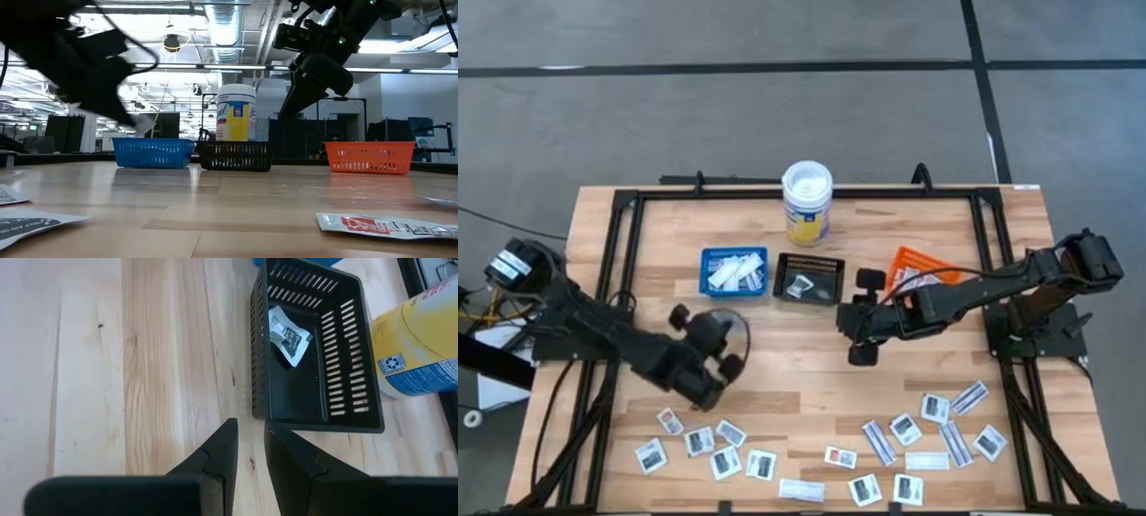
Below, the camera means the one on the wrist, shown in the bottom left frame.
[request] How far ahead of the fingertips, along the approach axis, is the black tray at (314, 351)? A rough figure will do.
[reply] 159 mm
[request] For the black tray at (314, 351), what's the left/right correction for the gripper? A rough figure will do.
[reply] right 83 mm
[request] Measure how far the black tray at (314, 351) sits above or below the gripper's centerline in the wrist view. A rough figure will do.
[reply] up 3 mm
